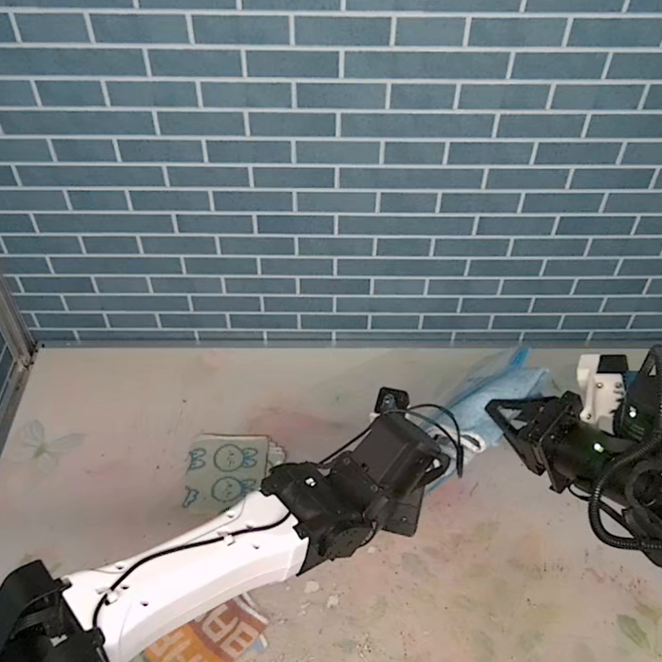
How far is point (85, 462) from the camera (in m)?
1.083
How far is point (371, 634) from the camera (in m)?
0.903
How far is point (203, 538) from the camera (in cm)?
51.7
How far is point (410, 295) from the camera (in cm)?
118.9
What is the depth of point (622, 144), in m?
0.988
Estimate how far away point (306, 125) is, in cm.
95.4
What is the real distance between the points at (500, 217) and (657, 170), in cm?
23.1
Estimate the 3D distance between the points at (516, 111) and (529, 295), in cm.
33.7
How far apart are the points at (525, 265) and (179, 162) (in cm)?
56.4
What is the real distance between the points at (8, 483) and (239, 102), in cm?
65.2
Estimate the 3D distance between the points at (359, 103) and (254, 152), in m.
0.163
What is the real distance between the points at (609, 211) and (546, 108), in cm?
21.1
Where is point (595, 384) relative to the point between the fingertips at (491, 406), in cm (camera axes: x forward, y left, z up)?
-5.1, -9.4, 2.3
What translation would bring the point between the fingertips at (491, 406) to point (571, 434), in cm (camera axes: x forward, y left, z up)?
-9.5, -5.5, -2.7
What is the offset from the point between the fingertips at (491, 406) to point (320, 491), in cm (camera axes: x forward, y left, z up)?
-18.4, 18.4, -7.0
